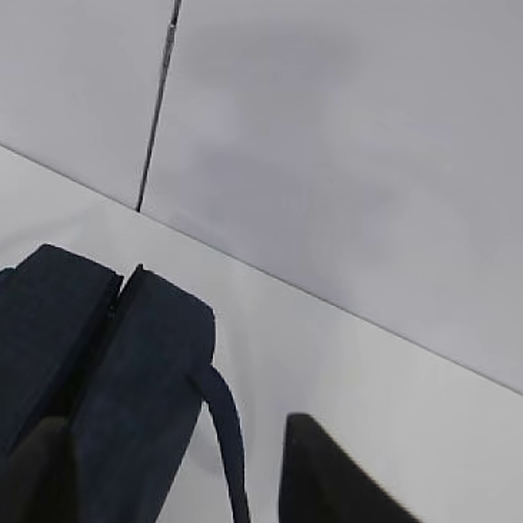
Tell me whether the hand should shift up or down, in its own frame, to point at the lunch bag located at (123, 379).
down
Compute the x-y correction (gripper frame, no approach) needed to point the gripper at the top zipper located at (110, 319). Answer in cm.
3.2 centimetres to the left, 9.3 centimetres down
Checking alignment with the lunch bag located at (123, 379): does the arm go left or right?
left
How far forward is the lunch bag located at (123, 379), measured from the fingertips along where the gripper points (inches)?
approx. 9.0 inches
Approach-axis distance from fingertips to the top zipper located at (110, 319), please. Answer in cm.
approx. 26.6 centimetres
